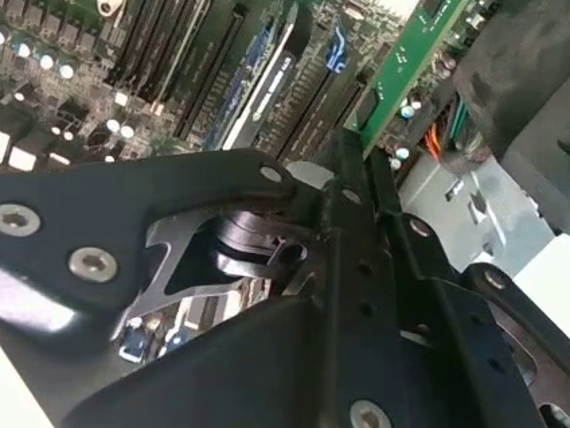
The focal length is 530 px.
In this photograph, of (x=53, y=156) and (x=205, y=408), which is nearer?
(x=205, y=408)

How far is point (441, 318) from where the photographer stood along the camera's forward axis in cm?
9.4

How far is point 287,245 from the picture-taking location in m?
0.116

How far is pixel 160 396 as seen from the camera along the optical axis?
67 mm

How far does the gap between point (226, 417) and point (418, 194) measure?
275mm

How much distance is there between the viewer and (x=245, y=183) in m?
0.109

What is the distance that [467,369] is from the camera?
82 mm

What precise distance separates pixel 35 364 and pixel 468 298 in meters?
0.073

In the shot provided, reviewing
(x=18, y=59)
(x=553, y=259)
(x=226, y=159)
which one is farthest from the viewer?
(x=18, y=59)

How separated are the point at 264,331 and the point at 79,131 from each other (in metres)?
0.305

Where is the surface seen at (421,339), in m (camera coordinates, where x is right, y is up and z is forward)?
(0.025, -0.023, 0.096)

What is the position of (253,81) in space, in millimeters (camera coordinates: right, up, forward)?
(-15, 63, 251)

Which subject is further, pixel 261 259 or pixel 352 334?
pixel 261 259

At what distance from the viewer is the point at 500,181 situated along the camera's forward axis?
24.8 centimetres

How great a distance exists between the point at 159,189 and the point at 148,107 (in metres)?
0.259

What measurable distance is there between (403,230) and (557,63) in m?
0.127

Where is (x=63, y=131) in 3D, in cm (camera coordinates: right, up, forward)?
(-14.1, 5.3, 34.5)

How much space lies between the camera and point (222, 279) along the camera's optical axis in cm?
11.2

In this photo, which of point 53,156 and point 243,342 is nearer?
point 243,342

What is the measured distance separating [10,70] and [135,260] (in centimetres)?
30.6

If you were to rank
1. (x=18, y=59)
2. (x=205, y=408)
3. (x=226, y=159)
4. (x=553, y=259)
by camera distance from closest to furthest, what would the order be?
(x=205, y=408) → (x=226, y=159) → (x=553, y=259) → (x=18, y=59)

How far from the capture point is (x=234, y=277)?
0.113 metres

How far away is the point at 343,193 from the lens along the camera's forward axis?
0.403 feet
